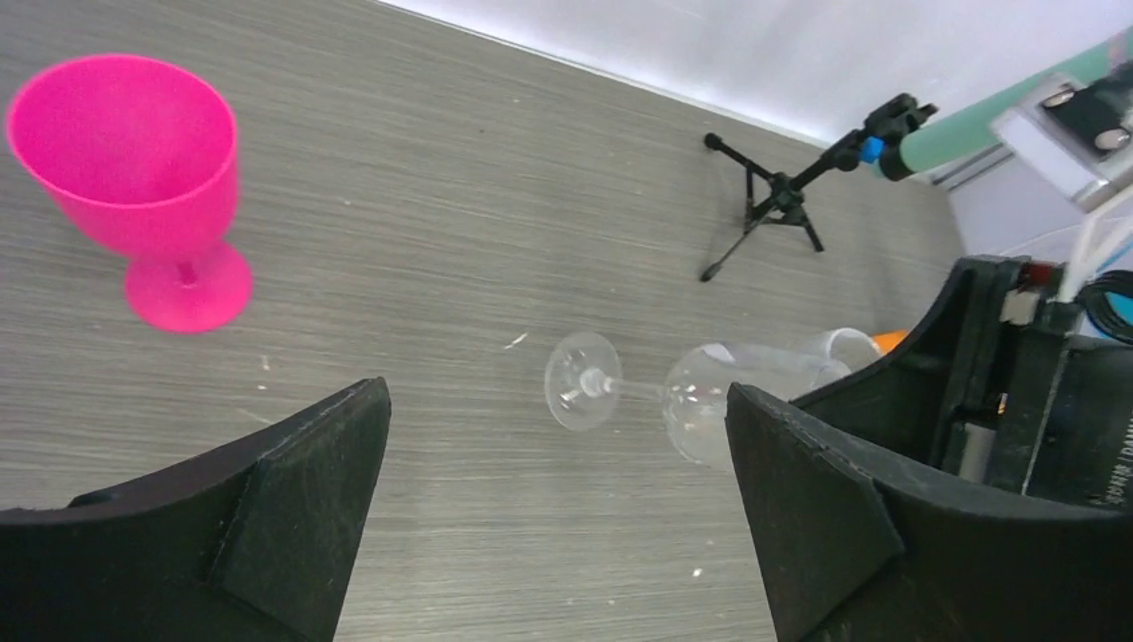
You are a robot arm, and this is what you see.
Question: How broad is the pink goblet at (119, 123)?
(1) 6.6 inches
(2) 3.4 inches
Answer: 2

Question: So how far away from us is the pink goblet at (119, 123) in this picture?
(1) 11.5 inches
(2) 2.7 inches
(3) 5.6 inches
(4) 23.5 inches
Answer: 1

